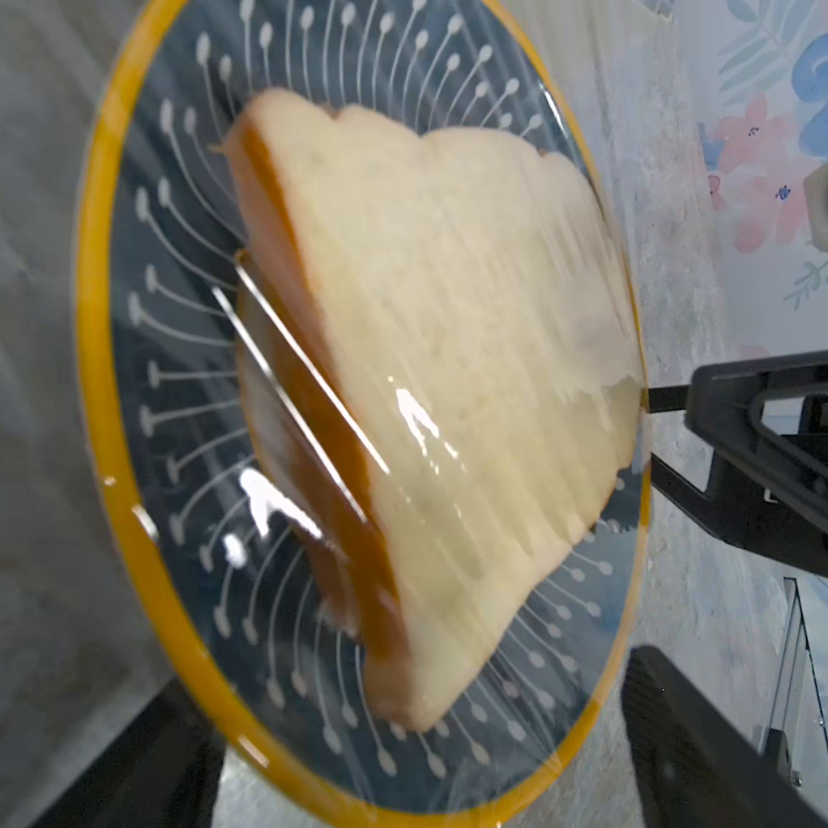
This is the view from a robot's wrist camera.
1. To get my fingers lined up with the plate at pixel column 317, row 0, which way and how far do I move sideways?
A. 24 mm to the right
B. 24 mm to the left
B
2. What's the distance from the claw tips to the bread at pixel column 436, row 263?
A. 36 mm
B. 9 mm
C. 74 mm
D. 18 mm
C
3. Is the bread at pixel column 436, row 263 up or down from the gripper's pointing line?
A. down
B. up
B
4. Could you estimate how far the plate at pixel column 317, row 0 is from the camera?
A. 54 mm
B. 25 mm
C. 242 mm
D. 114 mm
D
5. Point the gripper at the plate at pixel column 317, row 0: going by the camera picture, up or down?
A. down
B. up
B
